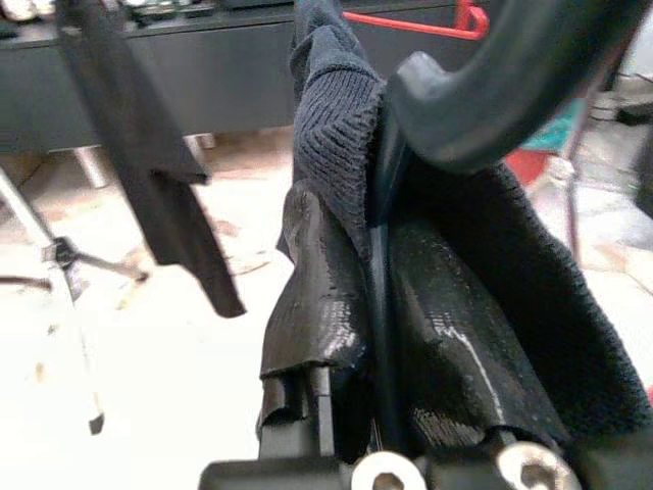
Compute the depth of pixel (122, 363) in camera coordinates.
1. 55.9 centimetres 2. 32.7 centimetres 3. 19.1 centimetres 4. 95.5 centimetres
4.
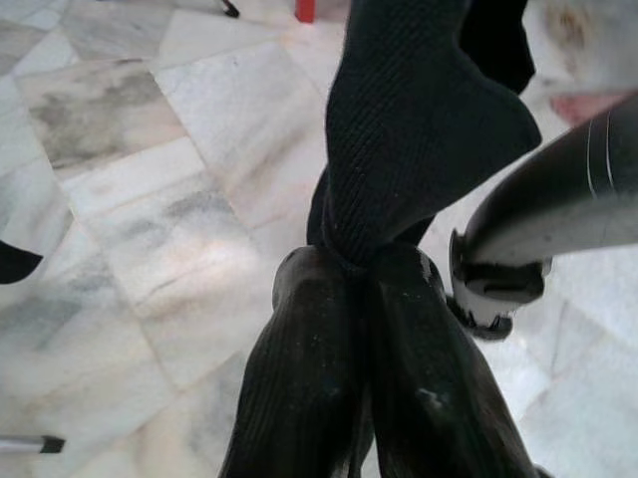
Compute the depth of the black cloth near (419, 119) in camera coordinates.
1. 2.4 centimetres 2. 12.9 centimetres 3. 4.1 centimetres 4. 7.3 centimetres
4.
